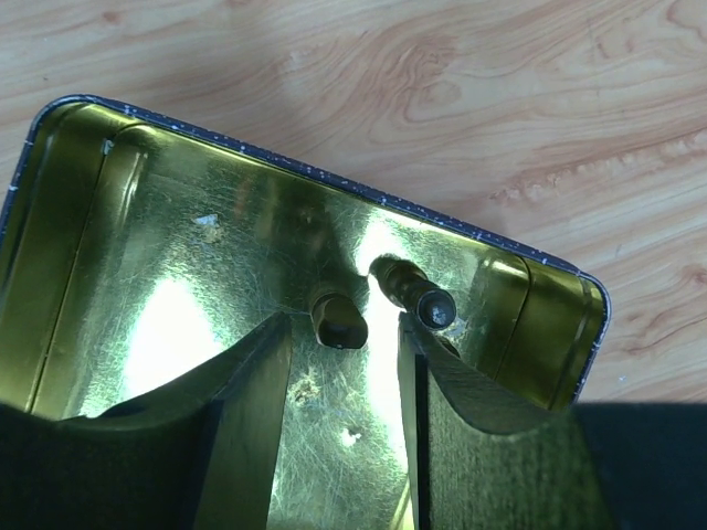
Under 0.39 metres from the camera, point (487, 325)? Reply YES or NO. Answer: YES
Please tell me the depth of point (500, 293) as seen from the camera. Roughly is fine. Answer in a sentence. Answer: The distance between the camera and point (500, 293) comes out to 0.19 metres.
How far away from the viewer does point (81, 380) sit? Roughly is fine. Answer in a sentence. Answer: The distance from the camera to point (81, 380) is 0.18 metres.
